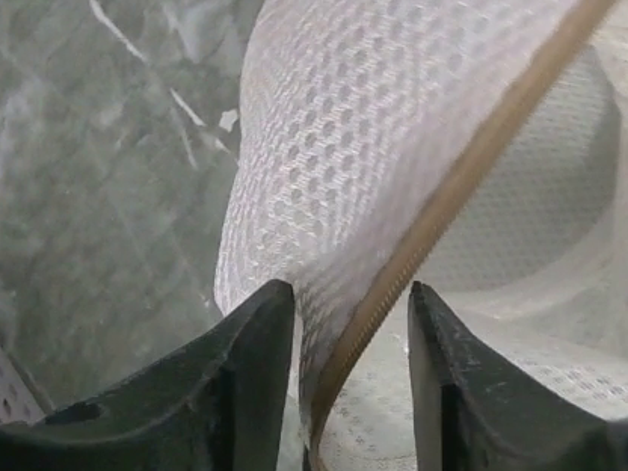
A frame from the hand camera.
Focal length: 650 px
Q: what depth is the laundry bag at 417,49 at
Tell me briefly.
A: Around 12.1cm.
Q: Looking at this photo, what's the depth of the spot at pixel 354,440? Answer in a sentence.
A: I'd estimate 15.7cm.
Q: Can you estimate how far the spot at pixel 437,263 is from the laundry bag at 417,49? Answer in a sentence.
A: I'd say 15.2cm.
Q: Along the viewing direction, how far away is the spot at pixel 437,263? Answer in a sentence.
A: That's 26.2cm.
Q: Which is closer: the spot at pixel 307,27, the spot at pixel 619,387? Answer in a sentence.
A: The spot at pixel 307,27 is nearer.
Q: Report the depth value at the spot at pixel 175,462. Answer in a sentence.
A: Its depth is about 6.6cm.
